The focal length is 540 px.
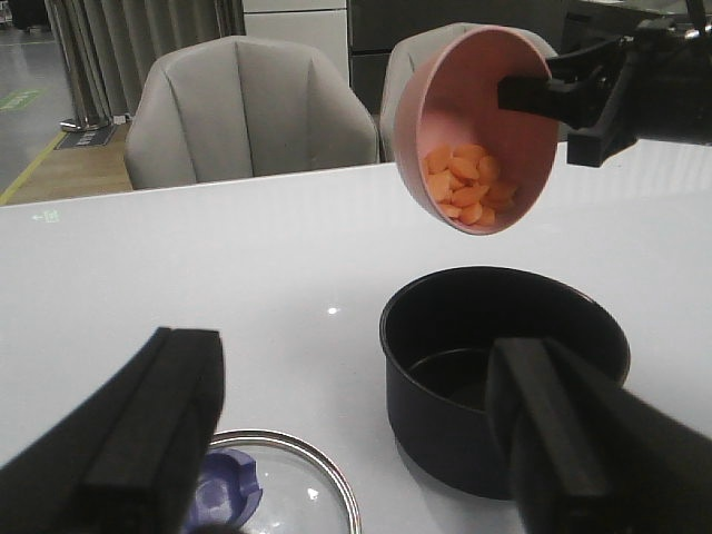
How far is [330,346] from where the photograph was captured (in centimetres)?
51.9

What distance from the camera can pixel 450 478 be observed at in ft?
1.221

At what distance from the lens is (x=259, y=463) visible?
40.3 centimetres

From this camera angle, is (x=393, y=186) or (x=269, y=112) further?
(x=269, y=112)

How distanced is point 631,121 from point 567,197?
479 mm

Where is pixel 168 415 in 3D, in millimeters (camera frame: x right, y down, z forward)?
(-28, 25, 81)

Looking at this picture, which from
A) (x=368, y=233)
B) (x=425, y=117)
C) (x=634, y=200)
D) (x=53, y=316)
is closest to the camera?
(x=425, y=117)

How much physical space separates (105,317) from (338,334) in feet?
0.813

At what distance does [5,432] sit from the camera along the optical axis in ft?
1.444

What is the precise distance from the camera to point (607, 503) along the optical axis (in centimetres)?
7.6

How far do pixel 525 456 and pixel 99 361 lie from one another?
50.5cm

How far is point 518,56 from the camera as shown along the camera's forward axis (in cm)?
36.6

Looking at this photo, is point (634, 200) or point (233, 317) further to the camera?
point (634, 200)

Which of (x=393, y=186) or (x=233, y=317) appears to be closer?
(x=233, y=317)

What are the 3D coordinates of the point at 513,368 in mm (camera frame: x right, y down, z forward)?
(28, 23, 98)

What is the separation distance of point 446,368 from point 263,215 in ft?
1.291

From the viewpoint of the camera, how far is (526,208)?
0.373m

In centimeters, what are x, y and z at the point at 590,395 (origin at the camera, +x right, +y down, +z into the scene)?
(3.6, 2.4, 8.6)

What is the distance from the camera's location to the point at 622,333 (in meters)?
0.377

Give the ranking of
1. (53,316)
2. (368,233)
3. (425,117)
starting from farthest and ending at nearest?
(368,233) > (53,316) > (425,117)

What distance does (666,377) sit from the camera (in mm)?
458

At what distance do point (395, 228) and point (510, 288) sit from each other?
0.284m

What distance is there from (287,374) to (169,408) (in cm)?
41.8
